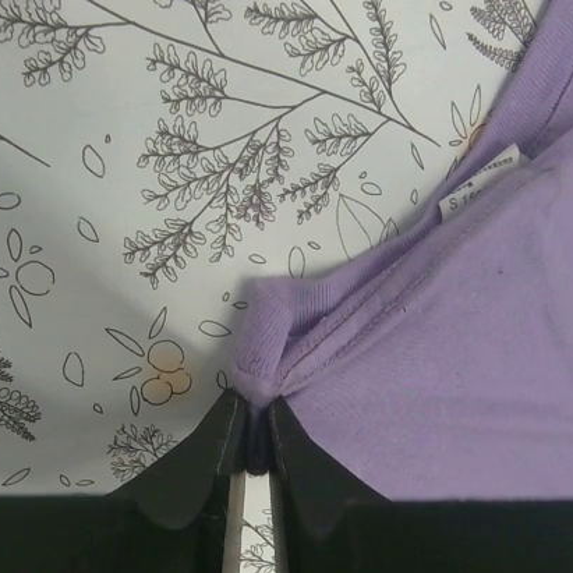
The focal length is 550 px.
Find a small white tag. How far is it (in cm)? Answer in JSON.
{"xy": [509, 159], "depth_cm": 15.1}
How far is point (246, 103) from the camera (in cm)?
12.8
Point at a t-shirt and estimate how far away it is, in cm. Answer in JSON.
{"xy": [517, 349], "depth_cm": 17.4}
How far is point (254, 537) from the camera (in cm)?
16.9
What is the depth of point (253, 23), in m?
0.123
